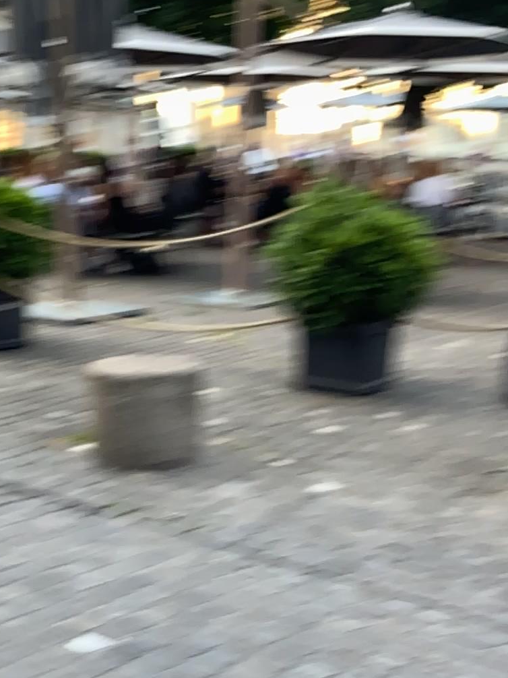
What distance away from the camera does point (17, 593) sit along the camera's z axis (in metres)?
3.17

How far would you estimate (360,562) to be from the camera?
3.57m

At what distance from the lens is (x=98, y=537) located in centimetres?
373

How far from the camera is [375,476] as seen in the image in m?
4.33

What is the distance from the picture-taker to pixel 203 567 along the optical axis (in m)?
3.49

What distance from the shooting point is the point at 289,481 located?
429 cm

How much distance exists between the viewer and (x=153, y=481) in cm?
435
